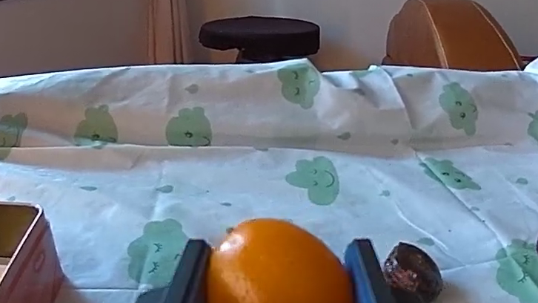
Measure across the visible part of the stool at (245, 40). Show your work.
True span: about 58.3 cm
Endpoints: (198, 40), (319, 40)
Apparent span = 319 - 198 = 121 px
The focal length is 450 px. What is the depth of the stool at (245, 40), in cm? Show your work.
Depth = focal length * true span / apparent span = 450 * 58.3 / 121 = 216.8 cm
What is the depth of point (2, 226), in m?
0.241
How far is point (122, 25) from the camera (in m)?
2.081
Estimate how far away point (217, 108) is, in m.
0.438
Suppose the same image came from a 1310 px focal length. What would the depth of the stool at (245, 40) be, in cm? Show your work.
Depth = focal length * true span / apparent span = 1310 * 58.3 / 121 = 631.2 cm
